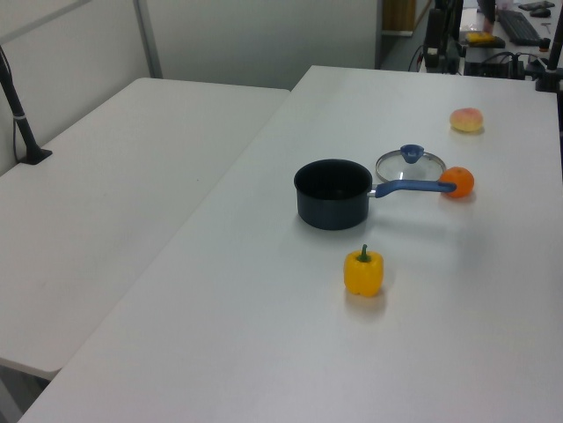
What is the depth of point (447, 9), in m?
0.941
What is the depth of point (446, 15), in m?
0.946
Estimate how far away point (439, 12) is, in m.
0.914
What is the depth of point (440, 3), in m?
0.932
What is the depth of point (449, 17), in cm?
95.1
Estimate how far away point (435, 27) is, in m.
0.924
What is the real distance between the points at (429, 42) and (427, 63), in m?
0.044
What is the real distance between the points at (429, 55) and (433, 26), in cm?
5.6
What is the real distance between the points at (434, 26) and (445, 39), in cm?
12.4
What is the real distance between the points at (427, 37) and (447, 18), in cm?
5.7
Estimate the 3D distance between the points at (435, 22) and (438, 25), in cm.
0.9
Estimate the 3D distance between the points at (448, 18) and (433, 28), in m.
0.050
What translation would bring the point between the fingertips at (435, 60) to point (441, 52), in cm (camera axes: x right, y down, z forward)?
1.9, -2.4, 3.1
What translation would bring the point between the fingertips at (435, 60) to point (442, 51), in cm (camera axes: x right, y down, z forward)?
2.0, -2.5, 2.9
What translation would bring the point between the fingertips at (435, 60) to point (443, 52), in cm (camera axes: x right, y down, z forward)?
2.4, -2.4, 2.9
